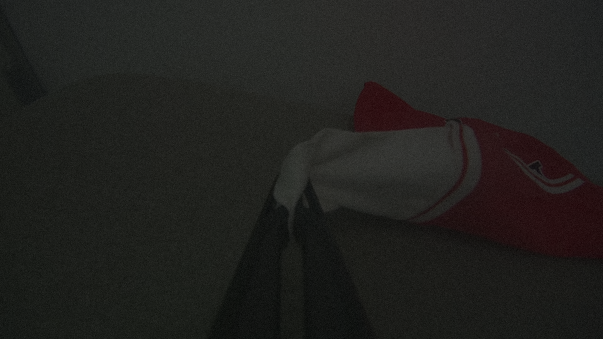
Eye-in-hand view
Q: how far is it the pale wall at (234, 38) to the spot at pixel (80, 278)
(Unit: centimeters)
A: 40.7
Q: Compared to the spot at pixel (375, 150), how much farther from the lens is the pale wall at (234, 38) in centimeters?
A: 27.0
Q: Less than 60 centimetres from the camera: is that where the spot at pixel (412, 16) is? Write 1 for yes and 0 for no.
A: 1
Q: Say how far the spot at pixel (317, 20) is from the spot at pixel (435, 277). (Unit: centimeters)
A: 38.8
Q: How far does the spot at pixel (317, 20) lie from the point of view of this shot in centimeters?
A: 37.5
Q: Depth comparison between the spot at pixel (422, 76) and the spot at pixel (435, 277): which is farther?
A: spot at pixel (422, 76)
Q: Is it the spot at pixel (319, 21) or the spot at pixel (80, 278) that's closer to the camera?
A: spot at pixel (80, 278)
